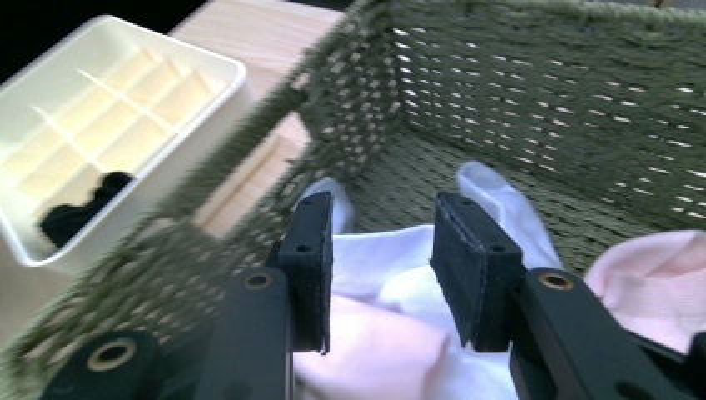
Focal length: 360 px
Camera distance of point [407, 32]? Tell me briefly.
Point [407, 32] is at a depth of 22.5 centimetres.

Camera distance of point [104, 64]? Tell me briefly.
Point [104, 64] is at a depth of 42.9 centimetres.

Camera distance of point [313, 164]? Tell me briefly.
Point [313, 164] is at a depth of 22.8 centimetres.

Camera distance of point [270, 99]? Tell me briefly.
Point [270, 99] is at a depth of 18.3 centimetres.

